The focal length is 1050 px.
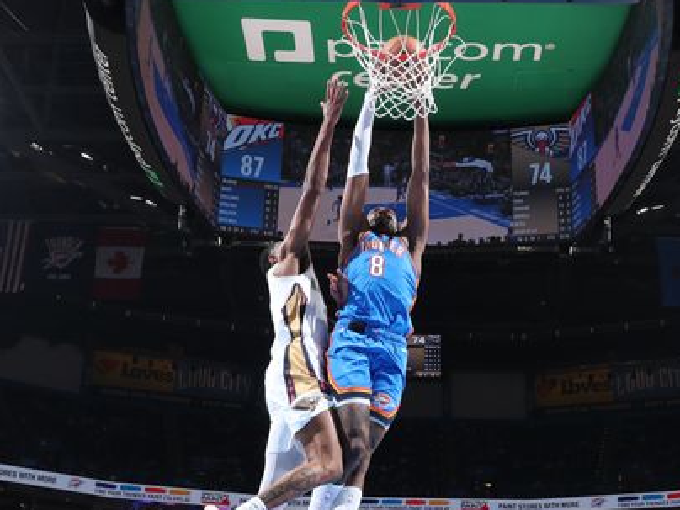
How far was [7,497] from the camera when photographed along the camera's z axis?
37.0m

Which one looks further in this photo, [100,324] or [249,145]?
[100,324]

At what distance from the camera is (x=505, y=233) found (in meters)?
12.0

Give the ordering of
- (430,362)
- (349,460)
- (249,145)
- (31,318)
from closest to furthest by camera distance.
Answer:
(349,460) → (249,145) → (430,362) → (31,318)

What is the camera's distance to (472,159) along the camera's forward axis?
11990mm

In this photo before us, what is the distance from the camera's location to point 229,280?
3197cm

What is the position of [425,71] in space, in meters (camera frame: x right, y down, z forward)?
(0.57, -1.22, 7.08)

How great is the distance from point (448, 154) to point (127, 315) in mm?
26350

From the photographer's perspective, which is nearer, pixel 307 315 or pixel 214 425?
pixel 307 315

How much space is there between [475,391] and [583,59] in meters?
30.7

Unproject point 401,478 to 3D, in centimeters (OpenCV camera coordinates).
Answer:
(222, 808, 3758)

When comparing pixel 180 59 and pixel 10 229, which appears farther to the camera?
pixel 10 229

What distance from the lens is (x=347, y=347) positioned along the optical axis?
5706mm

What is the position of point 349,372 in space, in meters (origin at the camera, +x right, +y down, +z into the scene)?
(0.05, 0.64, 5.66)

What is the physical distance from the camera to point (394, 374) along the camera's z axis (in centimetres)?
575

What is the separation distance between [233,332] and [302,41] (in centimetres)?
2968

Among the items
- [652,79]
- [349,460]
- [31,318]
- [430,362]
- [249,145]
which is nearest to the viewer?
[349,460]

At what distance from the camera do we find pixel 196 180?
38.0ft

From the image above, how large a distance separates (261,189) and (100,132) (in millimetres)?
10134

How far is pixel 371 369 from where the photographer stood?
5.74 meters

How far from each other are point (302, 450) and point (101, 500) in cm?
3289

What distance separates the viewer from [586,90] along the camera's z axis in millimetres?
11261

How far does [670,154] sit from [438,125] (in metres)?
11.5
